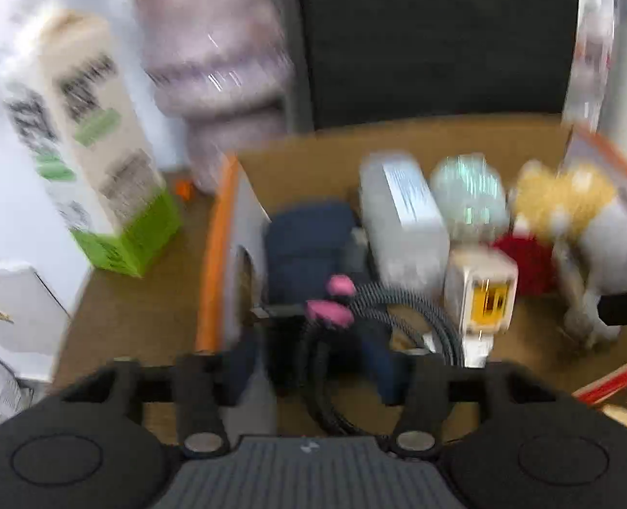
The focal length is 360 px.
Identify whichever of the point at [336, 76] and the point at [270, 120] lies farther from the camera.
The farther one is the point at [270, 120].
How far apart, point to point, are the point at [454, 20] and the point at [564, 268]?
They're about 21.1 cm apart.
Can you tell if the point at [454, 20] is closer to the camera than the point at [564, 268]?
no
Say the depth of the point at [439, 391].
Maybe 7.9 cm.
Which lies at a shorter distance from the camera: the point at [212, 140] or the point at [235, 222]?
The closer one is the point at [235, 222].
How far is the point at [336, 76] located from the point at [439, 391]?
roughly 26.0 cm
